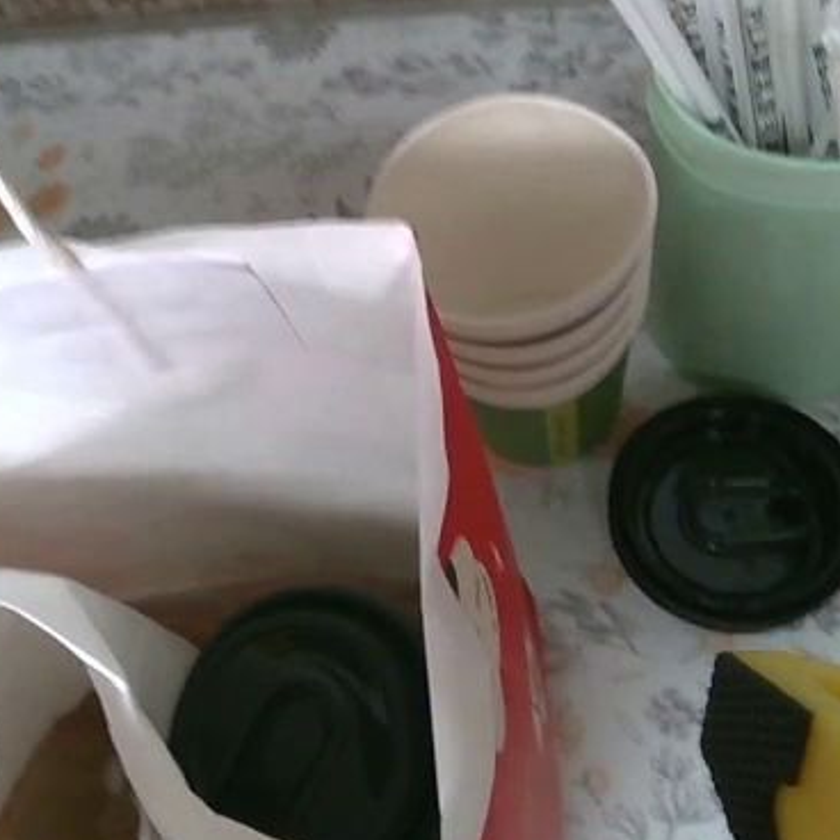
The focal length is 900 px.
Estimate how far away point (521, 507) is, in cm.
38.8
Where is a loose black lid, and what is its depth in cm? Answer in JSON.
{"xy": [736, 507], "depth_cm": 34.4}
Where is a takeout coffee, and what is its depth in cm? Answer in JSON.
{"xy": [300, 738], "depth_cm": 24.6}
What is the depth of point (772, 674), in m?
0.083
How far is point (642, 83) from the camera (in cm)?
47.9
